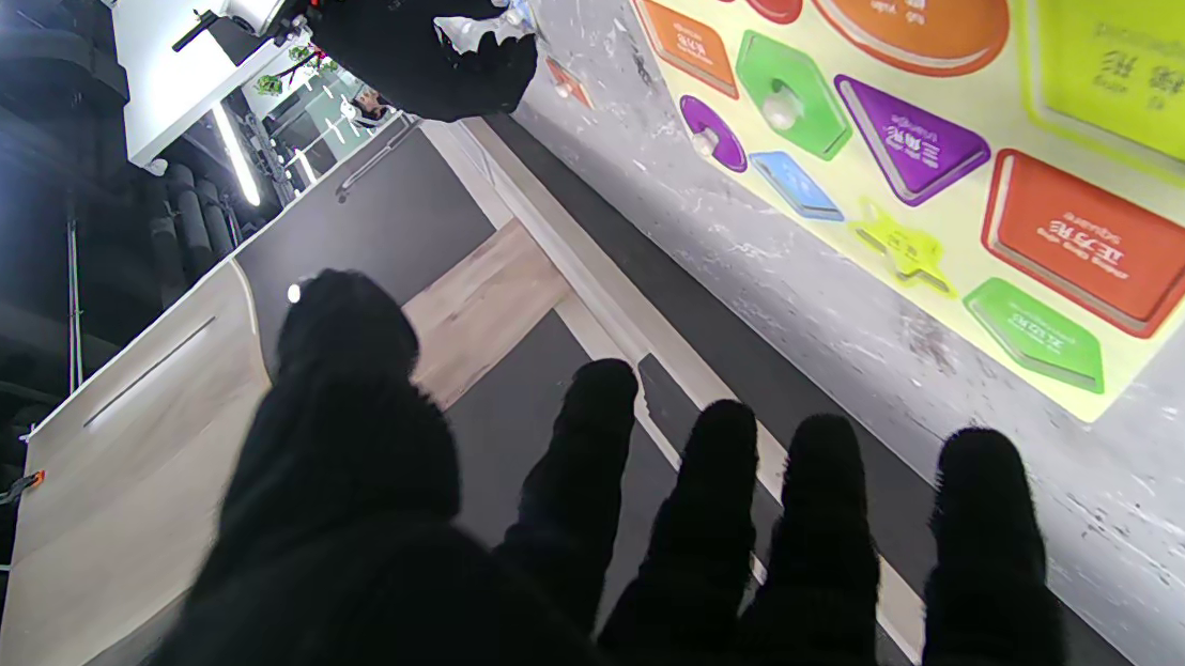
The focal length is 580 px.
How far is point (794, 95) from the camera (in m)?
0.201
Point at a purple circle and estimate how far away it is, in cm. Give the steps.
Pixel: (699, 118)
Endpoints: (683, 96), (744, 170)
Size in pixels = sqrt((744 - 683)**2 + (170 - 96)**2) = 96 px
Actual size ~ 4.5 cm
Depth = focal length * actual size / size in pixels = 580 * 4.5 / 96 = 27.2 cm
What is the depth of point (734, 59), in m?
0.215
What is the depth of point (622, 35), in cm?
27.9
